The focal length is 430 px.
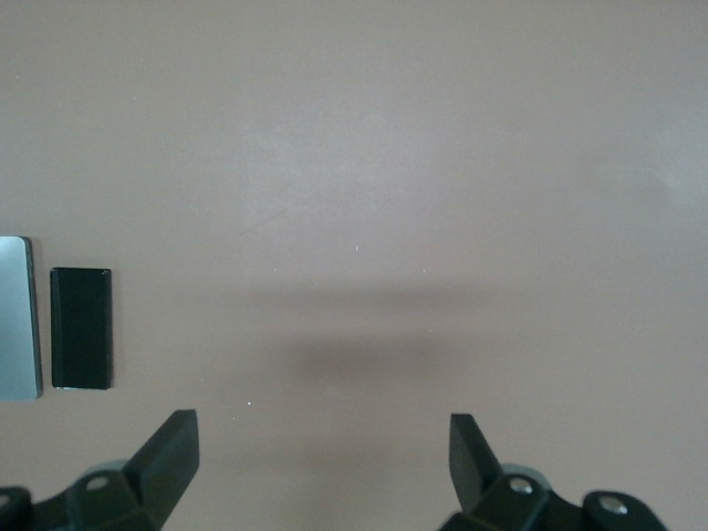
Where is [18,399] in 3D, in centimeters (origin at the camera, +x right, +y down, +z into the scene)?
(-43.8, 17.2, 54.8)

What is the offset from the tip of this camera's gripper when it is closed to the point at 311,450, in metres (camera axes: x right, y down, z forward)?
(-0.050, 0.188, 0.412)

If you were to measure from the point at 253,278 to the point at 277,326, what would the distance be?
0.070 m

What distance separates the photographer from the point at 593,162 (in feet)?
1.800

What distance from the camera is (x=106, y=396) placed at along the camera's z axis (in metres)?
0.560

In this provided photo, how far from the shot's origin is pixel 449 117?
0.537m

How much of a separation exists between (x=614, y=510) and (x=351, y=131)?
500 millimetres

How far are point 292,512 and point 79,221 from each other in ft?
1.563

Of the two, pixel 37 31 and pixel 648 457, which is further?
pixel 648 457

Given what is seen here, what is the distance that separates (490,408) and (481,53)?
0.461m

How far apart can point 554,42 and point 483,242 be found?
265 mm

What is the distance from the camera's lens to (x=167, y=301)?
1.805 feet

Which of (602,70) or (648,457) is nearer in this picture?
(602,70)

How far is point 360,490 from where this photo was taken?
0.583 meters

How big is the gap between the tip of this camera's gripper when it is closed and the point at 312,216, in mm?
403

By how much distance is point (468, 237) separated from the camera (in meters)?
0.553

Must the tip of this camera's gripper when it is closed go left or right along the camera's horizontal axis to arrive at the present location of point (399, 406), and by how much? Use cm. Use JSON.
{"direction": "right", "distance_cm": 6.8}

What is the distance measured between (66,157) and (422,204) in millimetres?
448

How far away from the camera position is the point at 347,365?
0.565 meters

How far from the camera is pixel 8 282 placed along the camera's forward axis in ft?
1.750

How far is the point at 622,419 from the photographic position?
0.585 metres

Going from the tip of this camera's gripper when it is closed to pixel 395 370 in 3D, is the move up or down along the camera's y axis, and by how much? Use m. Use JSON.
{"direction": "down", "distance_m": 0.077}

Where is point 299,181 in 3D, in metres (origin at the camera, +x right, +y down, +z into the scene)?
(-0.073, -0.107, 0.540)

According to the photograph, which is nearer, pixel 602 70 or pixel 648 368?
pixel 602 70

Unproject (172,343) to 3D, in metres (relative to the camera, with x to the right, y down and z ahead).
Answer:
(-0.241, 0.099, 0.556)
